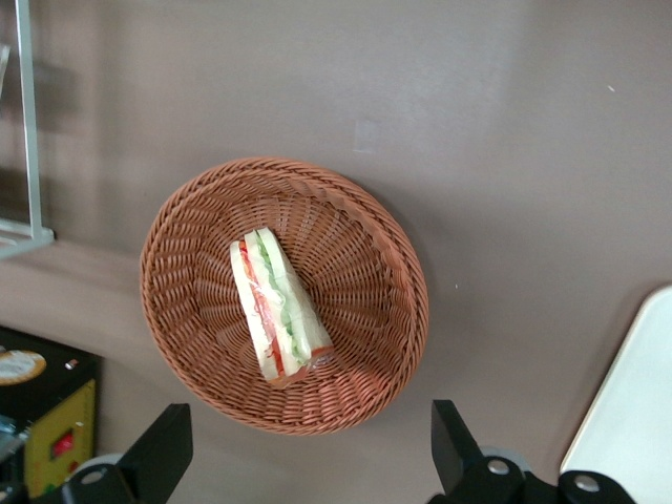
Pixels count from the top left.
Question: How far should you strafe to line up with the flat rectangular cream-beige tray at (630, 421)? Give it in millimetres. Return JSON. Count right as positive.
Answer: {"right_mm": 323}

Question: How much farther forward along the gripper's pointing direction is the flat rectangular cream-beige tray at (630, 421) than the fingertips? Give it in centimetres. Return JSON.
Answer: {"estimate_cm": 24}

